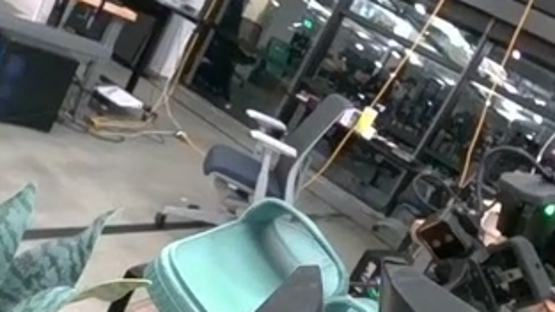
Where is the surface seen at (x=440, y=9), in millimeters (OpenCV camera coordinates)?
(1385, -1234, 4894)

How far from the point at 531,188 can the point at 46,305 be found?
19.50 inches

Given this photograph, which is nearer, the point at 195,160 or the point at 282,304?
the point at 282,304

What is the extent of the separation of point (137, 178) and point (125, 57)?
176.5 centimetres

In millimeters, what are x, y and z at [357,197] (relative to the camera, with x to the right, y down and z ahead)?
(715, 377, 5111)

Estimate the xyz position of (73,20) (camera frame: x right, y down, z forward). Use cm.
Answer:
(-136.5, -90.5, 394.1)

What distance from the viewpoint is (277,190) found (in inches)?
119.18

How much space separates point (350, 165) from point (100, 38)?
2373mm

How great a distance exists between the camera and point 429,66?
4.915 metres

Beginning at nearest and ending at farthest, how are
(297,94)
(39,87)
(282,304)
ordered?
(282,304), (39,87), (297,94)

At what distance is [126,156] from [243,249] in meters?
3.580

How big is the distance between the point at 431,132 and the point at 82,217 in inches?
123.91

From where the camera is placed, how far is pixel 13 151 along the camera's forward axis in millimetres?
3112

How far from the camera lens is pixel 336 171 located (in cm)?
518.7

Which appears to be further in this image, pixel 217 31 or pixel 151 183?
pixel 217 31

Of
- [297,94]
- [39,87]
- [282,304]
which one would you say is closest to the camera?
[282,304]

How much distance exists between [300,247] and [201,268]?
0.397 ft

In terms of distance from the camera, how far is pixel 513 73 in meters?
4.739

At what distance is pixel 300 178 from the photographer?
10.407 ft

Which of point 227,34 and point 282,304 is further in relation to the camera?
point 227,34

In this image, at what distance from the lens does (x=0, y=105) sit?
3349mm

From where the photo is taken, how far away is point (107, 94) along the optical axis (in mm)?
4274

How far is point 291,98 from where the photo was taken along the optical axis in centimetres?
524.9
